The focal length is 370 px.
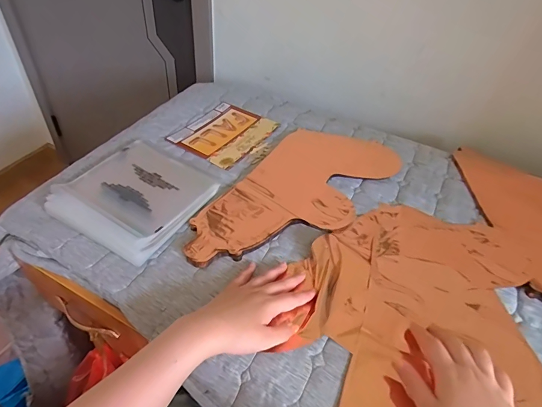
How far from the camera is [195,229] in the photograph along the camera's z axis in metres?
0.563

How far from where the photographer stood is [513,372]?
18.00 inches

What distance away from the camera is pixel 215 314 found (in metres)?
0.420

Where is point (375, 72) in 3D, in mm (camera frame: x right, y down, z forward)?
(247, -314, 902)

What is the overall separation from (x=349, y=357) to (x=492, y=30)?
750mm

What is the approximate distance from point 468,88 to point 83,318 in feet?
2.987

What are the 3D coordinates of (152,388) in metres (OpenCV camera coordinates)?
(-0.126, 0.196, 0.379)

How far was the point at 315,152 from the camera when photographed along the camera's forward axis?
727 mm

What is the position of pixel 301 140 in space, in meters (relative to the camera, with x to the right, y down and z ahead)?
(0.060, -0.128, 0.755)

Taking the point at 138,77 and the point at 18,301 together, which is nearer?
the point at 18,301

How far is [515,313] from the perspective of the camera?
51.1cm

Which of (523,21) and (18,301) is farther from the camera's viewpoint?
(523,21)

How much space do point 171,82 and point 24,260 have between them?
2.855ft

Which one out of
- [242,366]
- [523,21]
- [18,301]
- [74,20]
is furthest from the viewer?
[74,20]

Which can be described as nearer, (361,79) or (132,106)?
(361,79)

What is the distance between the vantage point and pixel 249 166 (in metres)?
0.700

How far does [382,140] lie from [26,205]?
2.245 ft

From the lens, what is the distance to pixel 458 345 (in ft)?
1.398

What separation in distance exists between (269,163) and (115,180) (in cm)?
28.5

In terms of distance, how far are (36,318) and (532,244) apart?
2.801 ft

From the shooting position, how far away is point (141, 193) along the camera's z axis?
1.991 feet

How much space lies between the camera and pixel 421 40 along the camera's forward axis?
85.4 cm

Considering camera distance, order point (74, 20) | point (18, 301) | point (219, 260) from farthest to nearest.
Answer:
point (74, 20)
point (18, 301)
point (219, 260)
